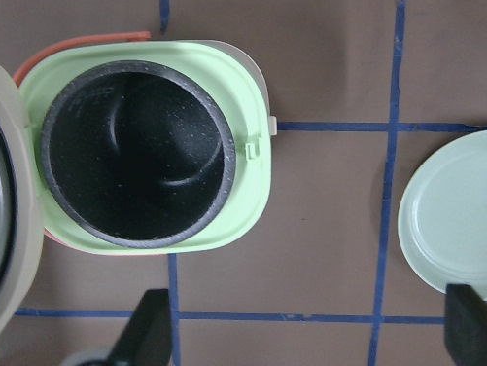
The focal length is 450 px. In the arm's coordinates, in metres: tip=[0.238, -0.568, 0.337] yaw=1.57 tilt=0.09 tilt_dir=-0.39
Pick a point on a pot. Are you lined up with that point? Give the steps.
Pot: pixel (133, 153)
Where the gripper would land: (293, 130)
Offset right in the picture ≈ -0.153 m
Offset up in the picture ≈ -0.007 m
Picture right, in the arm's axes = (cos(yaw), sin(yaw)) = (cos(1.57), sin(1.57)) = (0.001, 1.000)
Picture up, in the arm's axes = (-sin(yaw), cos(yaw)) = (-1.000, 0.001)
Move = offset right × picture right + offset up × picture up = -0.153 × (0.001, 1.000) + (-0.007) × (-1.000, 0.001) = (0.007, -0.153) m
New position = tip + move = (0.238, -0.568) + (0.007, -0.153) = (0.245, -0.721) m
Distance to move = √(0.007² + (-0.153)²) = 0.153 m
Lined up (within 0.02 m)? 0.153 ≥ 0.02, so no
